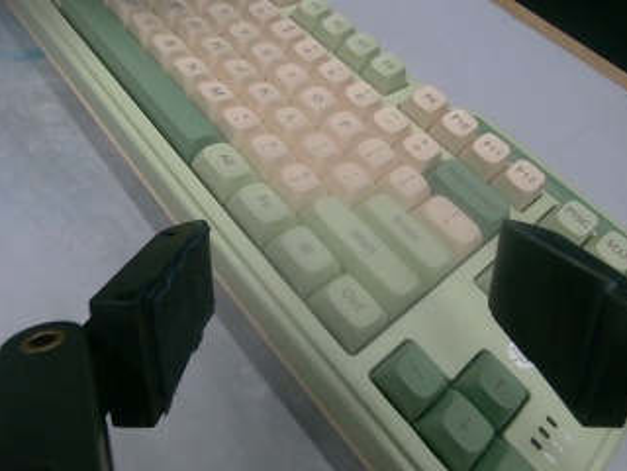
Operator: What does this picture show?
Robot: A green and pale pink computer keyboard lies on a light grey surface, with two black gripper fingers in the foreground.
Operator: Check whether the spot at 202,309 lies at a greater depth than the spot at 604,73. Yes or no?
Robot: no
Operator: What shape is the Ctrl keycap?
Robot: It is roughly square with rounded corners.
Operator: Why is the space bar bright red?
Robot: The space bar isn't red; it is green.
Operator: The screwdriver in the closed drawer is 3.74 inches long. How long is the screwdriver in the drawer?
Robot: 3.74 inches
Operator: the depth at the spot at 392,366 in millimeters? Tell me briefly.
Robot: About 129 mm.
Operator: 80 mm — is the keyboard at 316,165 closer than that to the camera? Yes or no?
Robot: no
